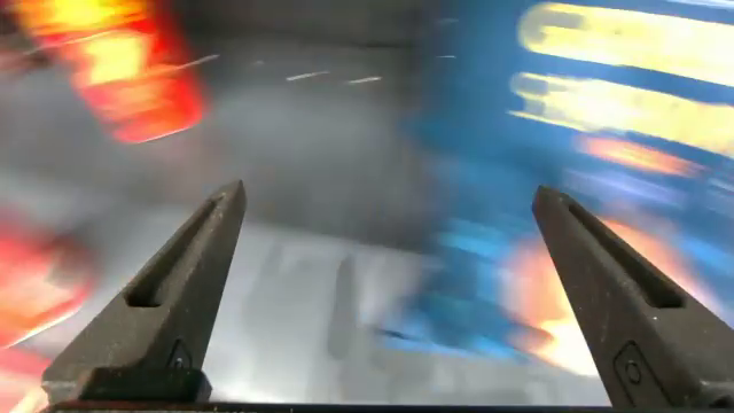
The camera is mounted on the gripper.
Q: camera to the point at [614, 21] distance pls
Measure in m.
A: About 0.202 metres
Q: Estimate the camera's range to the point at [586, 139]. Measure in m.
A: About 0.225 metres
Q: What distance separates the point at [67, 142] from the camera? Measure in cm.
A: About 38.7 centimetres
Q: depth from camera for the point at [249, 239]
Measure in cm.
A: About 30.9 centimetres
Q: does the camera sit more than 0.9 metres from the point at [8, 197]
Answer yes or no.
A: No
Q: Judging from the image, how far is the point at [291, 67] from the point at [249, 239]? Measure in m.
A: About 0.205 metres
